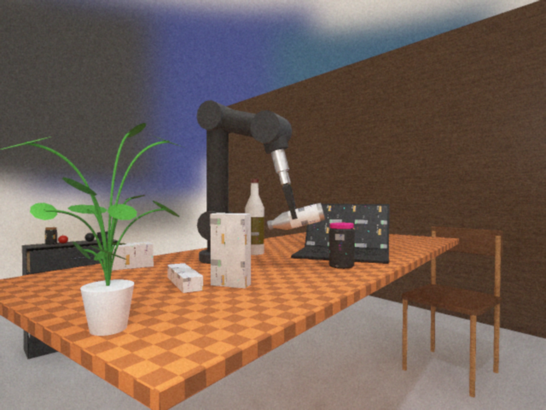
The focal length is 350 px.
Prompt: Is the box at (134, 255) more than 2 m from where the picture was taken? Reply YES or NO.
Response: NO.

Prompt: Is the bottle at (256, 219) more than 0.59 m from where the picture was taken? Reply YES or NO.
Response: YES.

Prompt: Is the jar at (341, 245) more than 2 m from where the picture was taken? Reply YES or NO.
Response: NO.

